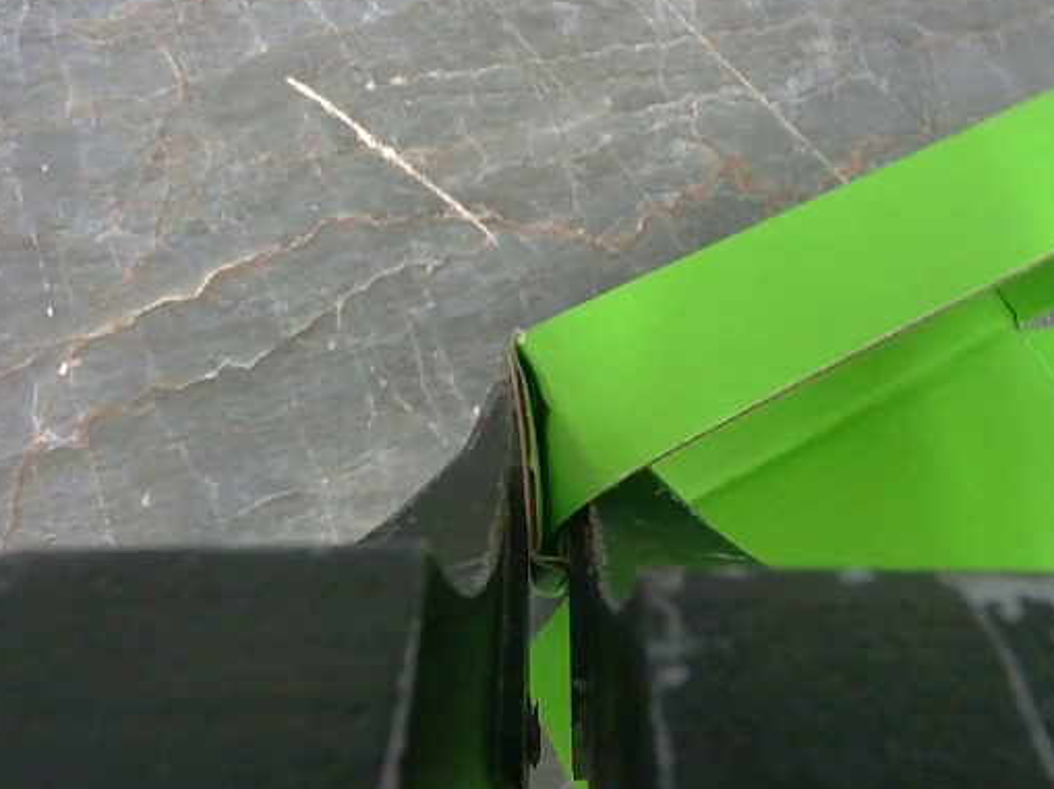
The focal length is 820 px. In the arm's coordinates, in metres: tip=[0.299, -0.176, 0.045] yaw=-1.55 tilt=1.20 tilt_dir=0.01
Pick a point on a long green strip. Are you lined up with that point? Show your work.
Long green strip: at (688, 346)
Where the gripper would land if lowered straight down: (552, 408)
Error right in the picture ≈ 0.016 m
Error up in the picture ≈ -0.003 m
Picture right, in the arm's axes = (cos(yaw), sin(yaw)) = (cos(-1.55), sin(-1.55)) = (0.021, -1.000)
Picture up, in the arm's axes = (-sin(yaw), cos(yaw)) = (1.000, 0.021)
Move = error right × picture right + error up × picture up = 0.016 × (0.021, -1.000) + (-0.003) × (1.000, 0.021) = (-0.003, -0.016) m
New position = tip + move = (0.299, -0.176) + (-0.003, -0.016) = (0.296, -0.192) m
Distance to move = √((-0.003)² + (-0.016)²) = 0.016 m
Lined up (within 0.02 m)? 0.016 < 0.02, so yes
